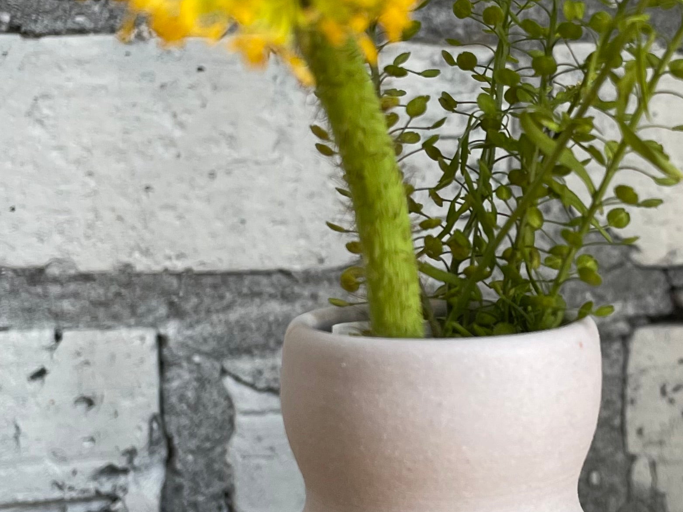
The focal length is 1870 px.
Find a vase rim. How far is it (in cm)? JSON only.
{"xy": [361, 315], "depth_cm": 31.2}
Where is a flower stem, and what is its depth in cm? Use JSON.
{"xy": [371, 186], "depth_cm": 27.2}
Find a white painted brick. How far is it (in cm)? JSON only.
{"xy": [260, 451], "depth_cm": 43.2}
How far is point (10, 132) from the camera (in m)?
0.41
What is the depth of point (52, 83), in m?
0.41
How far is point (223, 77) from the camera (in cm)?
41.6
